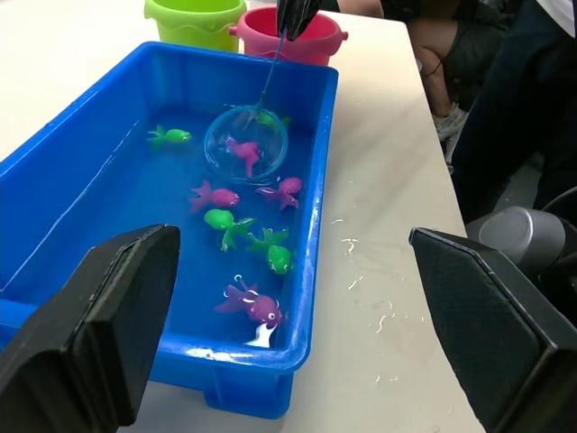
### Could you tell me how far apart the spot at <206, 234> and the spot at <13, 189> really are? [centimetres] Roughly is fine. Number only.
12

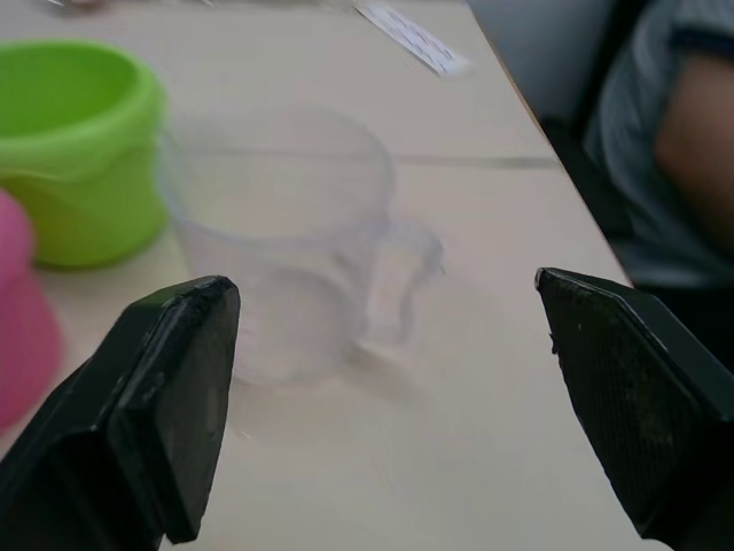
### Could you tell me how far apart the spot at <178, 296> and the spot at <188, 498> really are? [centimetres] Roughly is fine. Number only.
3

